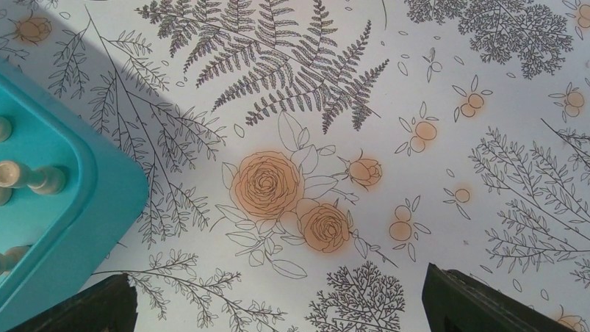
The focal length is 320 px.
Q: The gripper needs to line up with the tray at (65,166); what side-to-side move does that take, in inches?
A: 5 inches left.
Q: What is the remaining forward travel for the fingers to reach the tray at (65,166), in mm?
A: About 90 millimetres.
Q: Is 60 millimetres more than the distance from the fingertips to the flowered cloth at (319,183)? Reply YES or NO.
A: NO.
